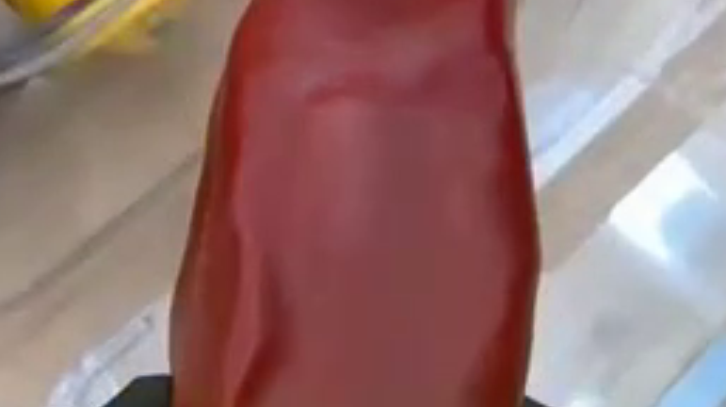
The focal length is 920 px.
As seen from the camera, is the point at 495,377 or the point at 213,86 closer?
the point at 495,377

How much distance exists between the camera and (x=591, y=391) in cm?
20.4

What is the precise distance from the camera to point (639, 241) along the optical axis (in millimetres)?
219

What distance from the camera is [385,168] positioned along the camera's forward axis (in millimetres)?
89

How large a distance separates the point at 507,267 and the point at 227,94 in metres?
0.034

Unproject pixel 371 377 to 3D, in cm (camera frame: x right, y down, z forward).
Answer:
(0.1, 1.5, 8.1)

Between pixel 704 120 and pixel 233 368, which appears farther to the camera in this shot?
pixel 704 120

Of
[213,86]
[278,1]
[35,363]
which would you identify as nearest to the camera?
[278,1]

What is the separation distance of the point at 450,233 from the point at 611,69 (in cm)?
16.1

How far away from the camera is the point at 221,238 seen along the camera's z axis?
0.088 meters

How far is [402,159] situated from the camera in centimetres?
9.0

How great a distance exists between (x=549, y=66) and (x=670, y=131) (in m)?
0.032

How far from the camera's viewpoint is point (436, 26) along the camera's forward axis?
0.098 meters

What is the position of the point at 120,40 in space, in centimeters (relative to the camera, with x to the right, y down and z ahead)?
(-5.9, -3.9, 21.7)

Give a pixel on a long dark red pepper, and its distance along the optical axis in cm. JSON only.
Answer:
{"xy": [357, 236], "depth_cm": 8.6}

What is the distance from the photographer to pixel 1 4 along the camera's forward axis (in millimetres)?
208

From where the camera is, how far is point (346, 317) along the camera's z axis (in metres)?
0.083
